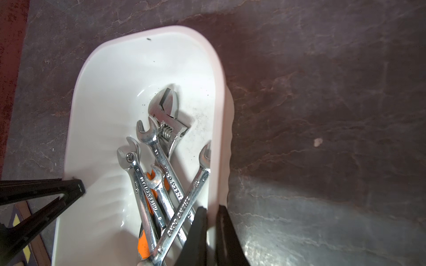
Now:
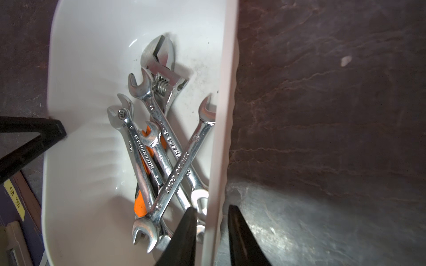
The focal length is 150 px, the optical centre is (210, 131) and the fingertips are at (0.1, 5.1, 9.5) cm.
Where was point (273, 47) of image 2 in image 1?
[255, 123]
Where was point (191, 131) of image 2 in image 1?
[192, 175]
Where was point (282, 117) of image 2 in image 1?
[266, 187]
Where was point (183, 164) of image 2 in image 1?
[185, 208]
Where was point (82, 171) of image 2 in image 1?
[91, 211]
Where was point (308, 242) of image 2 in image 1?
out of view
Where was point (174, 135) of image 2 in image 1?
[176, 179]
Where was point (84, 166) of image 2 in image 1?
[93, 207]
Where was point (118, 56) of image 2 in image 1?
[128, 104]
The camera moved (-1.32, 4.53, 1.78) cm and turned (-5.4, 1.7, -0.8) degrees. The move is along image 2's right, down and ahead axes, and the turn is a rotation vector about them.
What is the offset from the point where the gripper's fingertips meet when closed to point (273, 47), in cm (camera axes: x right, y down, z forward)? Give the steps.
Same point in image 1: (255, 123)
Lens distortion: small
With the camera's turn undone = (255, 123) rotated by (5.4, -1.7, 0.8) degrees = (251, 109)
Disparity in y = 109 - 47 = 62 px
Pixels from centre = 109 - 131 = -22 px
Depth = (focal length * move down - pixels from centre * move ahead) / disparity = (150 * 4.53 - (-22) * 1.78) / 62 = (679.5 - (-39.16)) / 62 = 718.66 / 62 = 11.6 cm
Right of the camera ≈ 4.9 cm
Down from the camera ≈ -6.1 cm
Offset = (right, down, depth) - fingertips = (4.9, -6.1, 11.6) - (0.1, 5.1, 9.5) = (4.8, -11.2, 2.1) cm
Between the fingers? no
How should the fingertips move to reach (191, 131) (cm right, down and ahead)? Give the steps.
Same point in image 1: (192, 175)
Lens distortion: small, but non-square pixels can throw off triangulation
Estimated depth ≈ 15.3 cm
Right of the camera = (x - centre x) * depth / focal length = (191 - 210) * 15.3 / 150 = -1.9 cm
Down from the camera = (y - centre y) * depth / focal length = (131 - 131) * 15.3 / 150 = 0.0 cm
Offset = (right, down, depth) - fingertips = (-1.9, 0.0, 15.3) - (0.1, 5.1, 9.5) = (-2.0, -5.1, 5.8) cm
Between the fingers? no
